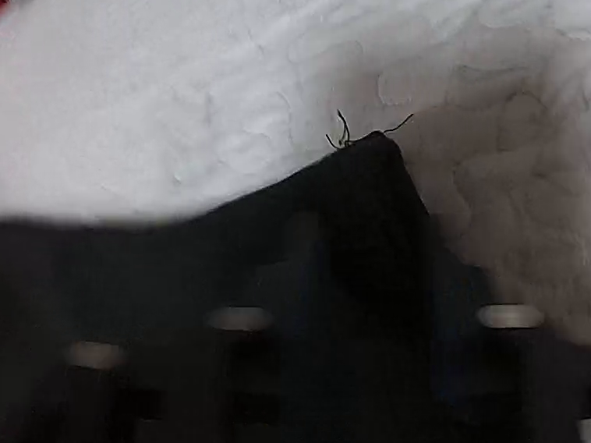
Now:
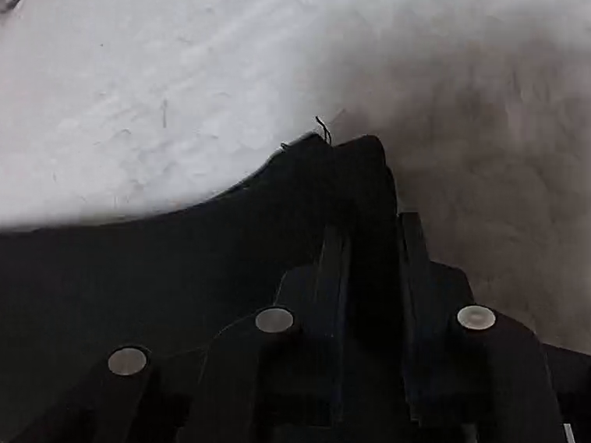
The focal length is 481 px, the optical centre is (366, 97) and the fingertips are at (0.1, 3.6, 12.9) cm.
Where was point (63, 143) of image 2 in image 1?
[87, 134]
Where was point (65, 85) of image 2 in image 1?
[90, 75]
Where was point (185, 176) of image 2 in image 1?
[234, 174]
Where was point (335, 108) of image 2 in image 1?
[401, 113]
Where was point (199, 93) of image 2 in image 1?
[247, 90]
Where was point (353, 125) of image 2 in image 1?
[418, 131]
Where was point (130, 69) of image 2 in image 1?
[166, 63]
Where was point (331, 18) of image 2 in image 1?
[394, 21]
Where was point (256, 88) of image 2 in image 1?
[311, 88]
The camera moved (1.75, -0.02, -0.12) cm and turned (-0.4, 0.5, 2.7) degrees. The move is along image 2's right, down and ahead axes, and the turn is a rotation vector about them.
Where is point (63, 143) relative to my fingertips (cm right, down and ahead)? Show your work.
Match in image 1: (87, 134)
Lens distortion: too large to triangulate
Depth by eye: about 21.7 cm
Right of the camera: about -16.1 cm
Down from the camera: about 2.4 cm
From the fingertips = (right, down, depth) - fingertips = (-16.1, 2.4, 21.7) - (0.1, 3.6, 12.9) = (-16.2, -1.2, 8.8) cm
Between the fingers? no
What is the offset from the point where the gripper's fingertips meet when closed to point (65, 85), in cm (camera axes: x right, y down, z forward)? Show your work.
Match in image 1: (90, 75)
Lens distortion: too large to triangulate
Depth by eye: about 24.1 cm
Right of the camera: about -17.6 cm
Down from the camera: about -0.7 cm
From the fingertips = (right, down, depth) - fingertips = (-17.6, -0.7, 24.1) - (0.1, 3.6, 12.9) = (-17.7, -4.3, 11.2) cm
Between the fingers? no
